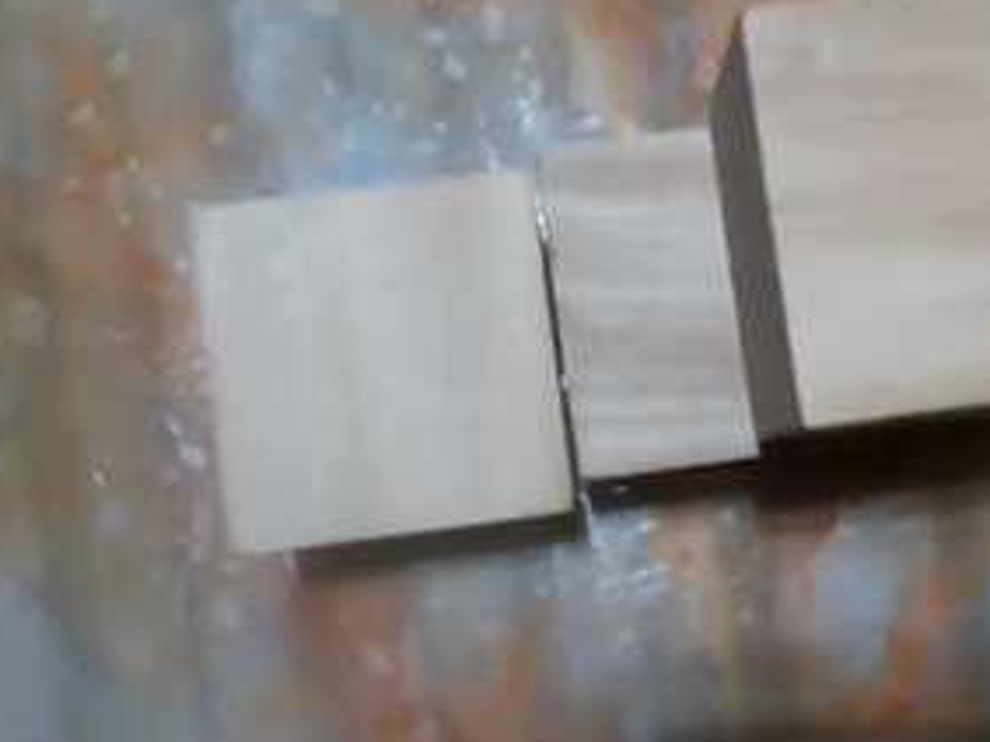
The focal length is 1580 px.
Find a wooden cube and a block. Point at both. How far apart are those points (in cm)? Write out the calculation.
Wooden cube: pixel (627, 194), depth ~ 27.1 cm
Block: pixel (372, 288), depth ~ 26.8 cm
Difference in the image plane ~ 4.6 cm
Depth difference = 27.1 - 26.8 = 0.3 cm
Straight-line distance = sqrt(difference in the image plane**2 + depth difference**2) = sqrt(4.6**2 + 0.3**2) = 4.6 cm
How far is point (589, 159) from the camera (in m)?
0.271
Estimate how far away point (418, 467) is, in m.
0.268
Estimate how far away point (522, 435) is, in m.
0.269
